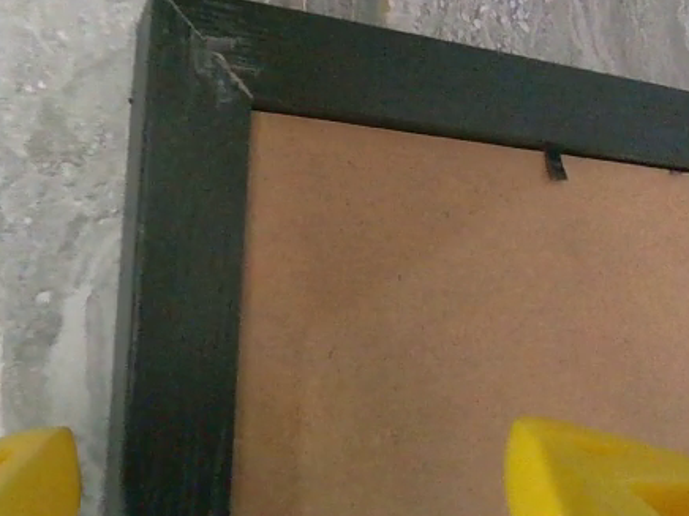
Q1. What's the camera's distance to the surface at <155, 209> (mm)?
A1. Approximately 99 millimeters.

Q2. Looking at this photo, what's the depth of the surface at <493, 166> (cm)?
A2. Approximately 13.1 centimeters.

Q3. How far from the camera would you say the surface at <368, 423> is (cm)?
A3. Approximately 12.0 centimeters.

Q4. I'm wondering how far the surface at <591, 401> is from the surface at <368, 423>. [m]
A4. Approximately 0.056 meters.

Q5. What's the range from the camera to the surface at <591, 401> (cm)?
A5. Approximately 14.4 centimeters.

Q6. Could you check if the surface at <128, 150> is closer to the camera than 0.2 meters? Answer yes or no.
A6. Yes.

